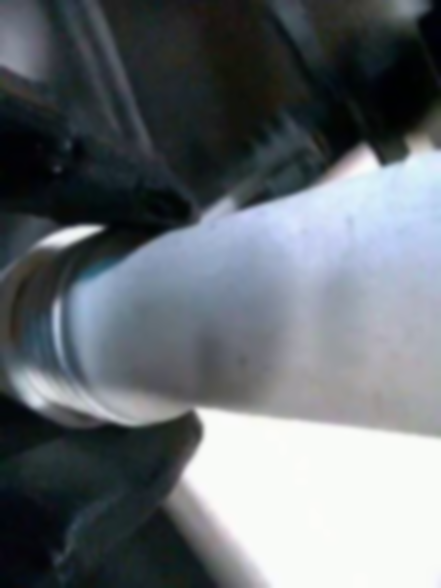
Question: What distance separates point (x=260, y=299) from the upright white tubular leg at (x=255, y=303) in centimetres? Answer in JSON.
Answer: {"estimate_cm": 0.1}

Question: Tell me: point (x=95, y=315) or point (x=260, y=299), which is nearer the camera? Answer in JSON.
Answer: {"estimate": "point (x=260, y=299)"}

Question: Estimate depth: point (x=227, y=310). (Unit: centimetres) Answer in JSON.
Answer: {"estimate_cm": 6.4}

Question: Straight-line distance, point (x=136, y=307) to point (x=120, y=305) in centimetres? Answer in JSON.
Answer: {"estimate_cm": 0.5}

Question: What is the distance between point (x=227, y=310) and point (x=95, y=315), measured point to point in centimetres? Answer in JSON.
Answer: {"estimate_cm": 3.4}

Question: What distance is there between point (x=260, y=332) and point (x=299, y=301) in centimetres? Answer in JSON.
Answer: {"estimate_cm": 0.9}

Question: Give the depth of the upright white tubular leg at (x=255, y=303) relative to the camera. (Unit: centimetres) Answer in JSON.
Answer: {"estimate_cm": 6.2}

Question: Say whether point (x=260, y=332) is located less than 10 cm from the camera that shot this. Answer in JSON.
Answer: {"estimate": true}

